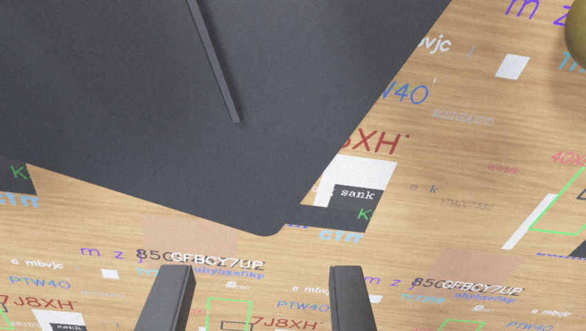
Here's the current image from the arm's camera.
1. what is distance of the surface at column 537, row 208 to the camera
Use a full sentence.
Judging by eye, the surface at column 537, row 208 is 237 millimetres from the camera.
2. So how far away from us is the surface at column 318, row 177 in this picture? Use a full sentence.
The z-distance from the camera to the surface at column 318, row 177 is 218 millimetres.
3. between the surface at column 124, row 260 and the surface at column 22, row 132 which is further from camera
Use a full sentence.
Comparing how far the surface at column 124, row 260 and the surface at column 22, row 132 are from the camera, the farther is the surface at column 124, row 260.
